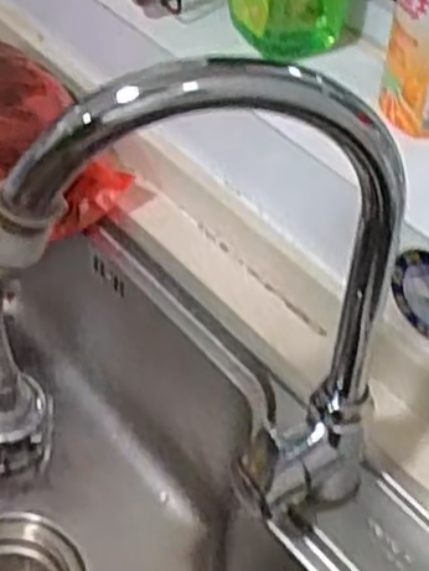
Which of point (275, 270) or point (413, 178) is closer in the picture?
point (413, 178)

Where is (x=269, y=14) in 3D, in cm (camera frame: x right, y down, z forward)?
(4.6, -22.8, 71.6)

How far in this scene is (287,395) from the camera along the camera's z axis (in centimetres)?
66.5

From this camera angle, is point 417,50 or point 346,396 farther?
point 417,50

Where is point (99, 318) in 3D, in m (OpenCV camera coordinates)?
(-0.121, 0.034, 0.949)

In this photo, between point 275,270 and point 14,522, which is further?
point 14,522

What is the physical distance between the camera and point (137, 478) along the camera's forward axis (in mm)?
828

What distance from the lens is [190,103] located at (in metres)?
0.366

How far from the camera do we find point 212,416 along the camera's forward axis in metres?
0.811

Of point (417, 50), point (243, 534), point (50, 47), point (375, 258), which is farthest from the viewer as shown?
point (50, 47)

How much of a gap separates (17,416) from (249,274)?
0.948 ft

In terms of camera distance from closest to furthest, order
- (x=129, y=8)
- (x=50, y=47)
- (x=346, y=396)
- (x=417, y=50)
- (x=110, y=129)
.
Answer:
(x=110, y=129) < (x=346, y=396) < (x=417, y=50) < (x=129, y=8) < (x=50, y=47)

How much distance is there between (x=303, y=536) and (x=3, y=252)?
307mm

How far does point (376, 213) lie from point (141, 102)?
0.143m

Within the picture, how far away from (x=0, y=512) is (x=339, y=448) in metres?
0.370

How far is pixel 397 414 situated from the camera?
0.663 meters

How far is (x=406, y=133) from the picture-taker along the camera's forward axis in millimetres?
651

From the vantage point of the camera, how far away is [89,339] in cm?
95.6

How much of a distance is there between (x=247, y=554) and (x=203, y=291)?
20.4 cm

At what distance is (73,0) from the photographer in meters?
0.819

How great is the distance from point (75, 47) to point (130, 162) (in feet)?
0.590

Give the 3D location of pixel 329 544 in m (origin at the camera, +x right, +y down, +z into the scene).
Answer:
(0.076, 0.168, 0.594)

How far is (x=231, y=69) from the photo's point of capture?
0.365 meters
